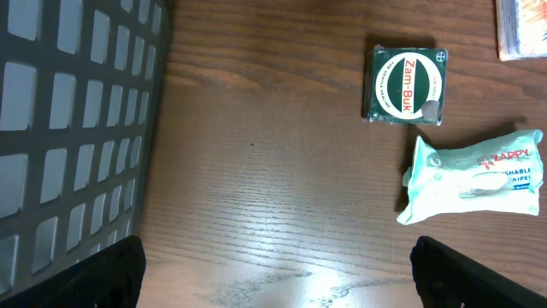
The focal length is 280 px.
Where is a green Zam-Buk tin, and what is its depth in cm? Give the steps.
Position in the image: (405, 76)
Edges: (403, 122), (407, 48)
Span in the image = √((407 − 403)² + (122 − 48)²) = 74 px
Actual span ≈ 6.2 cm
Distance = focal length × actual span / span in the image = 280 × 6.2 / 74 = 23.5 cm
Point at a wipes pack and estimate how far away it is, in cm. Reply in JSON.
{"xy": [483, 176], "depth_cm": 22.4}
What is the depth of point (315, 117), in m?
0.265
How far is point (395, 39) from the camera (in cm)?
25.3
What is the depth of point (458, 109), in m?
0.256
